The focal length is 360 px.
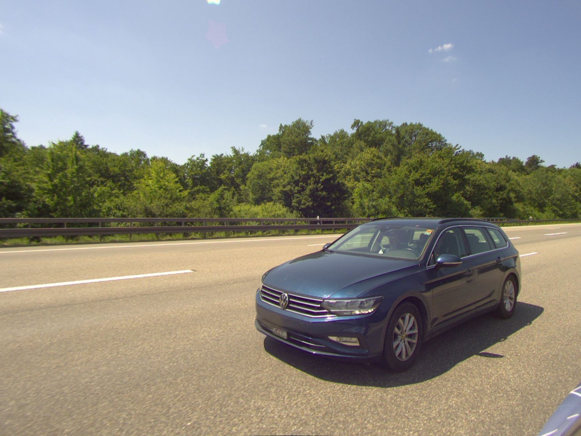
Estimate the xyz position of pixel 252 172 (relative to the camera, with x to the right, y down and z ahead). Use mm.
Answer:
(-7985, -9477, 76825)

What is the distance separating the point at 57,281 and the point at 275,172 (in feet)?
220

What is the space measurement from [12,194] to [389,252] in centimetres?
2354

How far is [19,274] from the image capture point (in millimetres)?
8274

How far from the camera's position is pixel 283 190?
108ft

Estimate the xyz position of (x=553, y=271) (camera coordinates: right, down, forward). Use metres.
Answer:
(6.96, 1.37, 9.50)

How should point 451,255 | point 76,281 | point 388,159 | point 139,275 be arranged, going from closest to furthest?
point 451,255
point 76,281
point 139,275
point 388,159

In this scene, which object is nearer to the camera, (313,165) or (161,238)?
(161,238)

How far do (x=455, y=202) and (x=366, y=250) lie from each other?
175 ft

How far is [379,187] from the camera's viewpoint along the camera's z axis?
4371 cm

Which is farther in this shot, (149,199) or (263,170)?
(263,170)

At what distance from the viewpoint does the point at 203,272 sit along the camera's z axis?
883 centimetres

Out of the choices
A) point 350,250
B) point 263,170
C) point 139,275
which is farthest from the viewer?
point 263,170

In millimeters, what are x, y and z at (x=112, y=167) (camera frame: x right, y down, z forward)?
(-36800, -10046, 74625)

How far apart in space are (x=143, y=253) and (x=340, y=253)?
9866mm

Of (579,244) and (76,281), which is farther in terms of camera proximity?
(579,244)

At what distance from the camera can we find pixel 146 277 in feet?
26.8

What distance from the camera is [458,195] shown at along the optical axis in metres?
53.5

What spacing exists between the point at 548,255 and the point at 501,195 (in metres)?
54.0

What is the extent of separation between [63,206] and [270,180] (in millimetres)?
57318

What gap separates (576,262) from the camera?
11517 millimetres

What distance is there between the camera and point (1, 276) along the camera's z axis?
8081 mm

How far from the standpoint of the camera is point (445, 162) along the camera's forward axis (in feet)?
167
